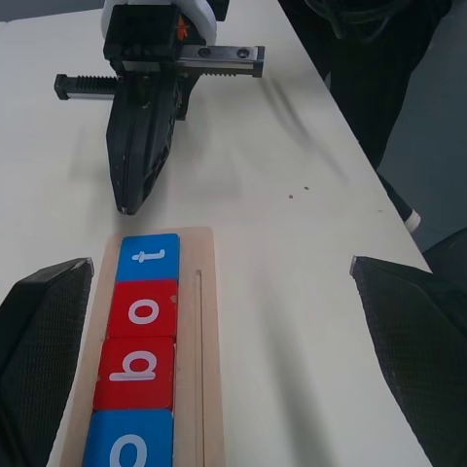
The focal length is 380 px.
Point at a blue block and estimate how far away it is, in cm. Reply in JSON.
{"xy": [124, 437], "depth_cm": 14.3}
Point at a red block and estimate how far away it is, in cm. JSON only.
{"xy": [136, 369], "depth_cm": 16.0}
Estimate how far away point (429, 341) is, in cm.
7.2
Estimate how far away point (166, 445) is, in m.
0.140
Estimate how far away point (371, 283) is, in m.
0.094
